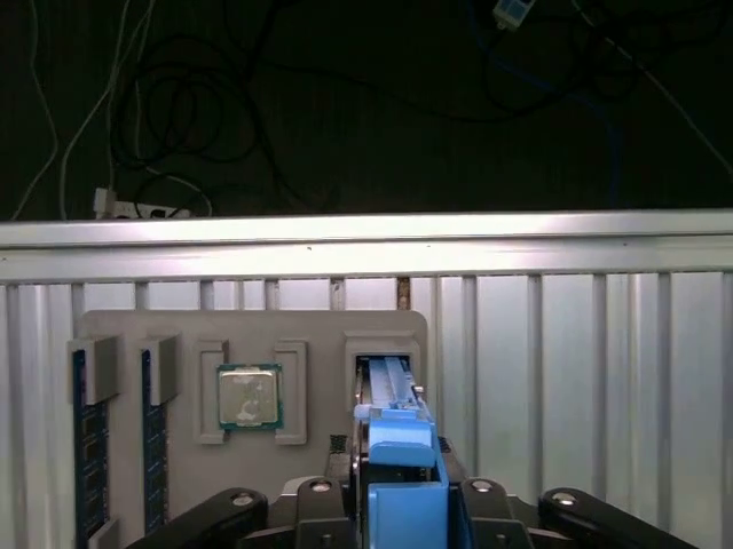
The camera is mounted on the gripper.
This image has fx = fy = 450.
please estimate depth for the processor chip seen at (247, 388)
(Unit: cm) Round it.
26 cm
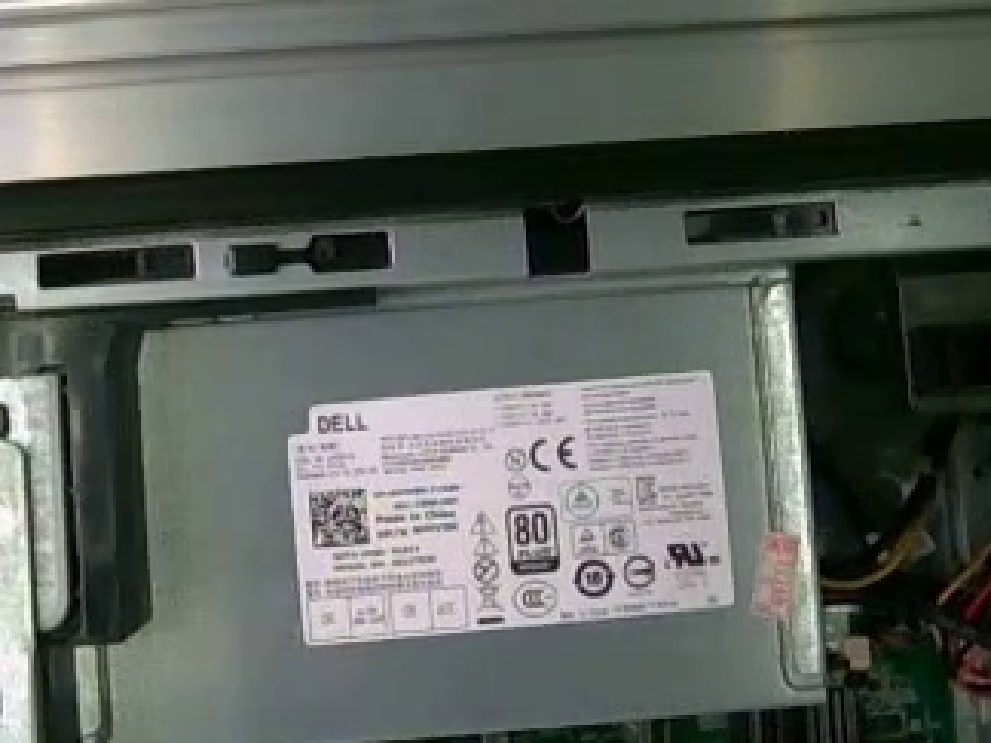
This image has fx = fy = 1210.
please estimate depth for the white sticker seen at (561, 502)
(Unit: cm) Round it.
22 cm
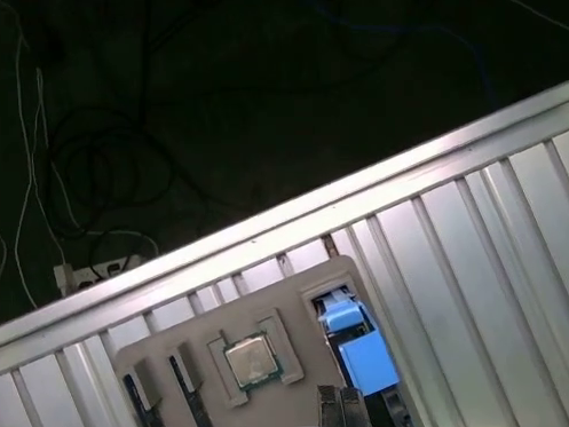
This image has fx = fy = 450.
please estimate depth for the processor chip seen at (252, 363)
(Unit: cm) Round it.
35 cm
